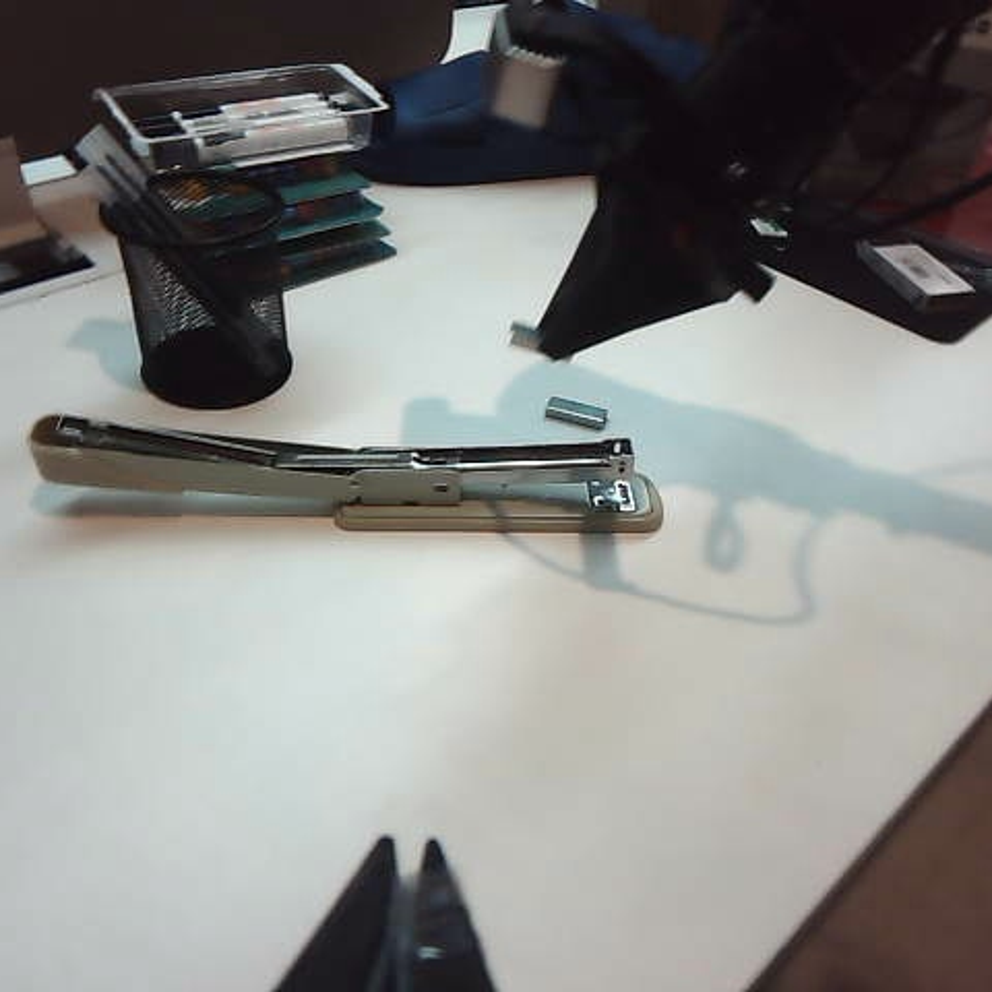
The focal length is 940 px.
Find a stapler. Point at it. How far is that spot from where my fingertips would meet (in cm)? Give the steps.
Where the fingertips would meet: pixel (405, 875), depth ≈ 9.5 cm
Stapler: pixel (505, 486), depth ≈ 44.8 cm
Forward = object depth - fingertip depth = 44.8 - 9.5 = 35.3 cm
Right of the fingertips ≈ 1.3 cm
Down from the fingertips ≈ -4.4 cm
Total distance = √(forward² + right² + down²) = √(35.3² + 1.3² + (-4.4)²) = 35.6 cm
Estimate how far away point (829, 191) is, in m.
0.753
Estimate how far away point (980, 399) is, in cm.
56.5
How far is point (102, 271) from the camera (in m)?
0.614
